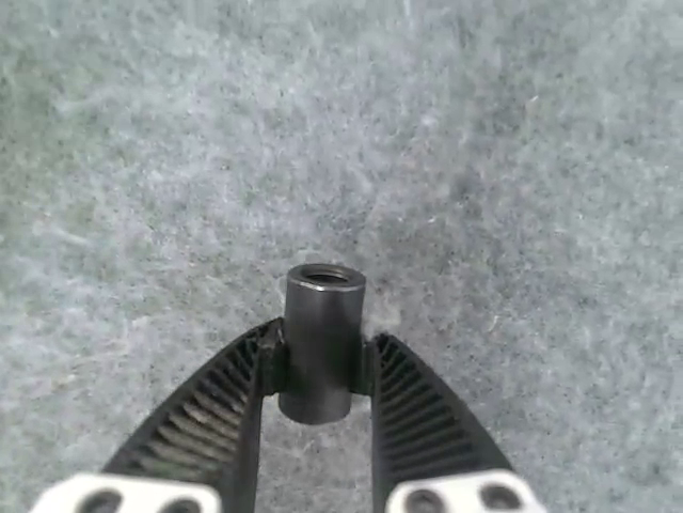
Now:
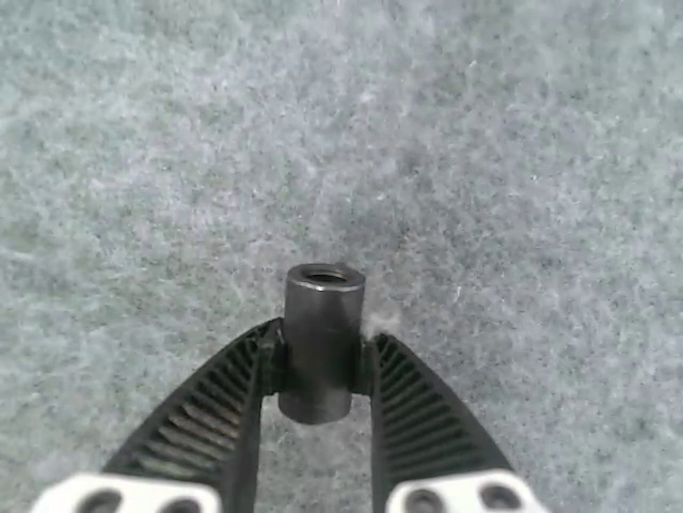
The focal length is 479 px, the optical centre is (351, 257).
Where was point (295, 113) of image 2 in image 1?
[356, 128]
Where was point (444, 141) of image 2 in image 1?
[497, 172]
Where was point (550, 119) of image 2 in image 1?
[602, 161]
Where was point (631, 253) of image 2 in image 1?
[665, 301]
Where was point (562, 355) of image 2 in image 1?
[588, 393]
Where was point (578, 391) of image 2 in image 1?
[599, 431]
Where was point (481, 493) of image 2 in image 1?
on the gripper
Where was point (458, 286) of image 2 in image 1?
[495, 315]
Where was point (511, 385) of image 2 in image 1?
[535, 417]
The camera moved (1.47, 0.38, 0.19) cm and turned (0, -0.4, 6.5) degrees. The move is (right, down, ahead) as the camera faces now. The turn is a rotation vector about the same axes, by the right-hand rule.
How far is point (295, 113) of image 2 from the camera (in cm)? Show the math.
Match in image 1: (356, 128)
Lens distortion: small
With the camera's turn undone = (356, 128) rotated by (0, 0.4, -6.5) degrees = (345, 128)
Shift in x = 345 - 295 = 50 px
Pixels from centre = 345 - 351 = -6 px
Depth = (focal length * move right - pixels from centre * move ahead) / shift = (479 * 1.47 - (-6) * 0.19) / 50 = (704.13 - (-1.14)) / 50 = 705.27 / 50 = 14.1 cm
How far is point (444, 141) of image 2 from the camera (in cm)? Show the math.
Match in image 1: (497, 172)
Lens distortion: small
With the camera's turn undone = (497, 172) rotated by (0, 0.4, -6.5) degrees = (490, 156)
Shift in x = 490 - 444 = 46 px
Pixels from centre = 490 - 351 = 139 px
Depth = (focal length * move right - pixels from centre * move ahead) / shift = (479 * 1.47 - 139 * 0.19) / 46 = (704.13 - 26.41) / 46 = 677.72 / 46 = 14.7 cm
